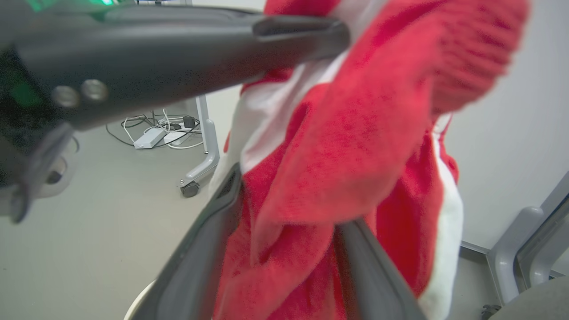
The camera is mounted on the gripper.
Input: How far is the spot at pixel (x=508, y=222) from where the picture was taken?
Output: Around 19.4 in
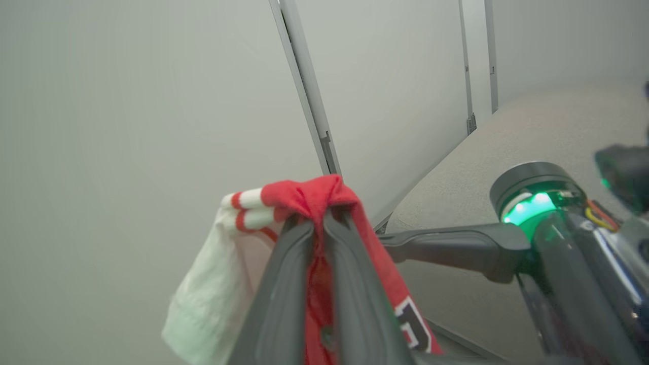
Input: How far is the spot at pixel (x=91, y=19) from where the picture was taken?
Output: Around 14.7 in
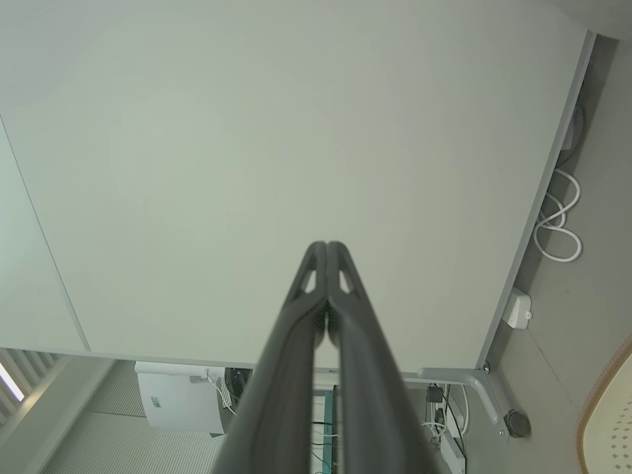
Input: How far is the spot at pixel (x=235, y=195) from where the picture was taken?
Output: Around 28.3 in
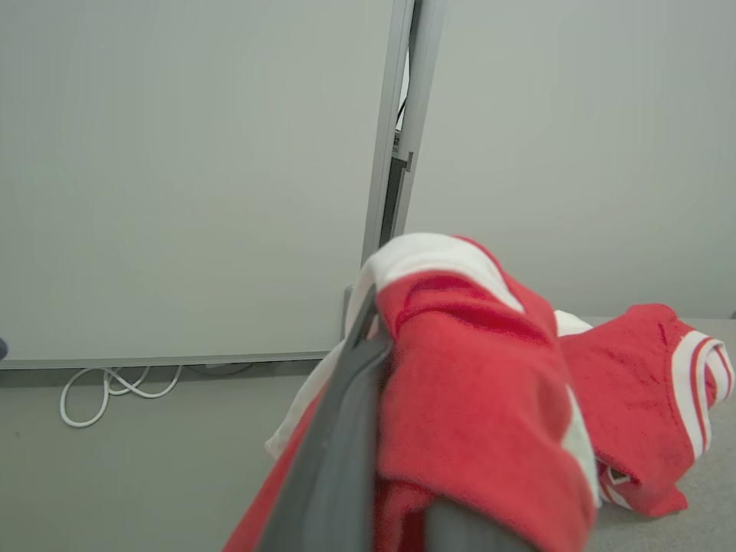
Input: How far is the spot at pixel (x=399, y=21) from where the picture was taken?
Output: Around 21.2 in
